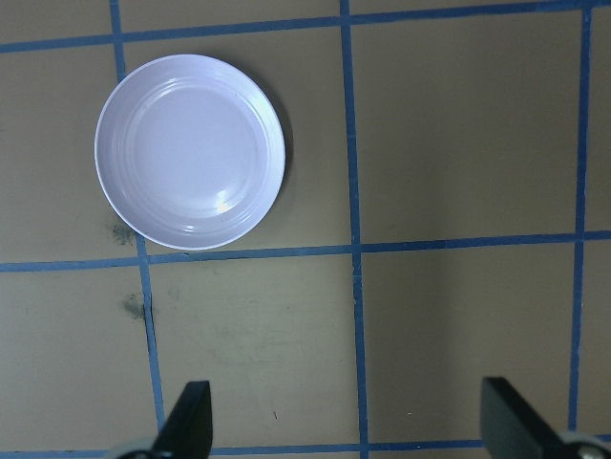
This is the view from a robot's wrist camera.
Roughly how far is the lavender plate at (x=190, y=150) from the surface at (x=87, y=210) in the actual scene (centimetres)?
13.8 cm.
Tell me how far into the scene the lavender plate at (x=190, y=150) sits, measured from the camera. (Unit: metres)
0.476 m.
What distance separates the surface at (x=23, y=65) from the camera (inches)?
18.7 in.
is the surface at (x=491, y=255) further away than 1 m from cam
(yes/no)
No.
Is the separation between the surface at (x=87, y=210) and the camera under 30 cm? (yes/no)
No.
